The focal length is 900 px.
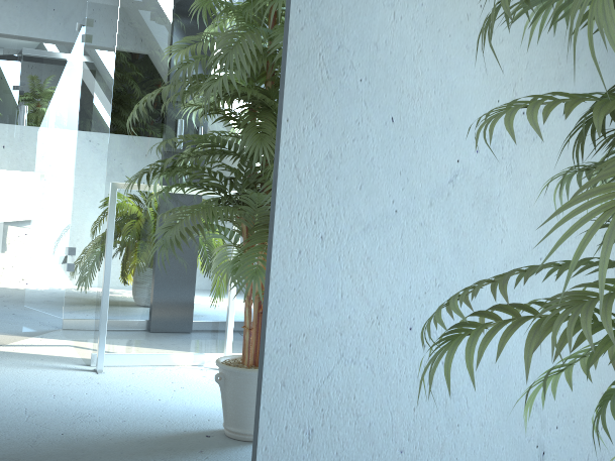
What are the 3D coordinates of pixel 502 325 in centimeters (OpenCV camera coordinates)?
(27, 13, 125)

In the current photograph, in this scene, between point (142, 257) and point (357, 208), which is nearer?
point (142, 257)

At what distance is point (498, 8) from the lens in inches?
55.5

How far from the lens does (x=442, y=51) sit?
2.23m

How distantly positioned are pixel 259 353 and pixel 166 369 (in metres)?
0.22

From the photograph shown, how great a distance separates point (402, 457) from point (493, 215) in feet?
2.14

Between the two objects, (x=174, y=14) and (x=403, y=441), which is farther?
(x=403, y=441)

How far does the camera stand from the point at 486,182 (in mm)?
2299

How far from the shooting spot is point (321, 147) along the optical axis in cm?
212

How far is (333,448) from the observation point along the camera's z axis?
2183 millimetres

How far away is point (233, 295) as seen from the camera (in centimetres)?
208

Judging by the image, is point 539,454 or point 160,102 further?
point 539,454

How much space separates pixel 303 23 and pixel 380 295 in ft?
2.24

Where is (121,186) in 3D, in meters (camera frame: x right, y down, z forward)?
(-0.41, -0.10, 1.96)

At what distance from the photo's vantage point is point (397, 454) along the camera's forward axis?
88.7 inches

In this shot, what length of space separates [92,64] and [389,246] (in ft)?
2.71

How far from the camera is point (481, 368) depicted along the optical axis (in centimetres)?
233

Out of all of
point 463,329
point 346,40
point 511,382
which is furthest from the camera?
point 511,382

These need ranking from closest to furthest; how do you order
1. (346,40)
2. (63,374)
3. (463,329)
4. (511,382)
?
(463,329) < (63,374) < (346,40) < (511,382)

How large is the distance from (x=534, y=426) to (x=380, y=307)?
575 mm

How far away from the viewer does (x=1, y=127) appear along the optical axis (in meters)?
1.85

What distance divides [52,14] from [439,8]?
940 mm

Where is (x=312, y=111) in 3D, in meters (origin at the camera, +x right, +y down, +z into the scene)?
(0.01, -0.28, 2.10)
